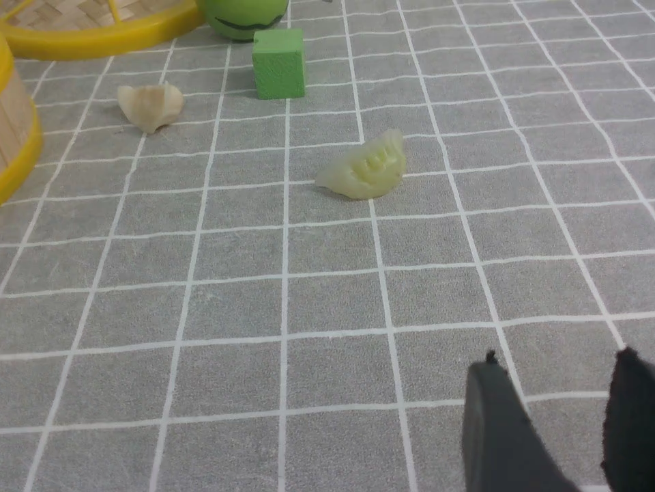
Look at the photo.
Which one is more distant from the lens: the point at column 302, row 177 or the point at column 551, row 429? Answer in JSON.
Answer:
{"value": "point at column 302, row 177"}
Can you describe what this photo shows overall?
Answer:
Several small items rest on a grey surface with a white grid pattern, including a green block, a pale yellow-green dumpling-like piece and a smaller cream-coloured one. Parts of a yellow-rimmed woven item and a bright green object show at the top, with another yellow-edged item at the left. Dark gripper fingers reach in from the lower right.
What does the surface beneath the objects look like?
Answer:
It is a grey surface crossed by white grid lines.
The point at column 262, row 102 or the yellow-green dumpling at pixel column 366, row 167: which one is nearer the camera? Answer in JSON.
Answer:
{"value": "yellow-green dumpling at pixel column 366, row 167"}
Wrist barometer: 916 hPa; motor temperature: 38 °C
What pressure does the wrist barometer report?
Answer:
916 hPa
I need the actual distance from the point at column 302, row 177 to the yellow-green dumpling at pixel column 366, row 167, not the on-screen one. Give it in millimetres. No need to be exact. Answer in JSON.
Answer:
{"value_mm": 46}
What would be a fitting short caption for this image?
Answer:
Gripper over small items on grid cloth
